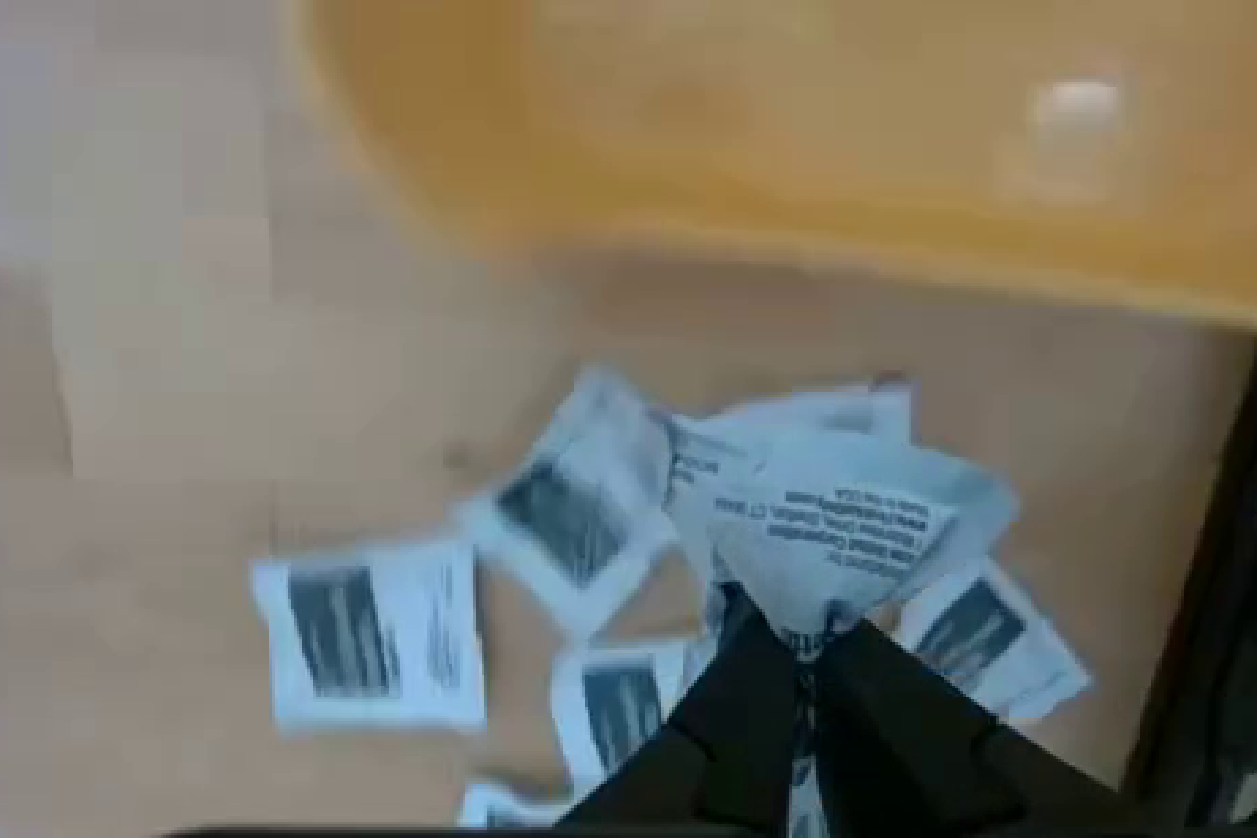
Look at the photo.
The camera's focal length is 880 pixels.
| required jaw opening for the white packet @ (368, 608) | 5.4 cm |
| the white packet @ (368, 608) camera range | 22.4 cm |
